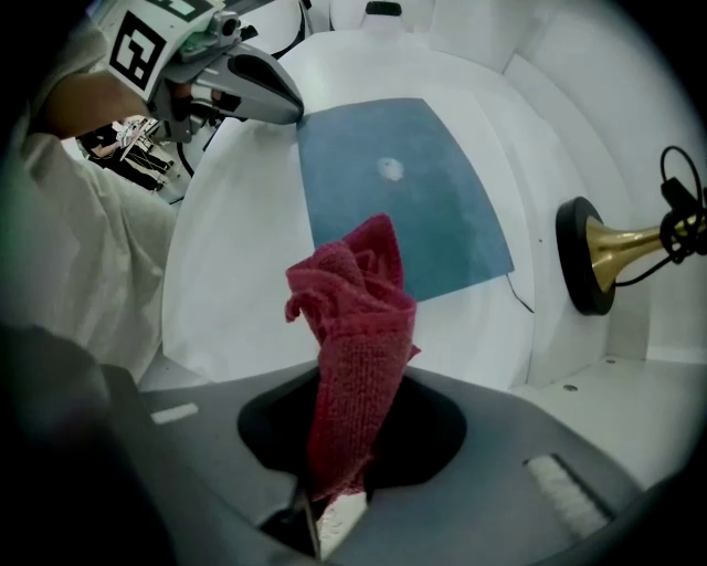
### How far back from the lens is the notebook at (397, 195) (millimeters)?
Roughly 115 mm from the viewpoint.

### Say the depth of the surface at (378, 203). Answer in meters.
That's 0.115 m.

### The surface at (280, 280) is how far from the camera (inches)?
4.7 in from the camera.

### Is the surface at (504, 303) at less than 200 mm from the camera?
yes

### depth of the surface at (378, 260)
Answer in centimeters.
About 11.5 cm from the camera.

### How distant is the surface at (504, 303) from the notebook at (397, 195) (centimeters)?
approx 11.9 cm

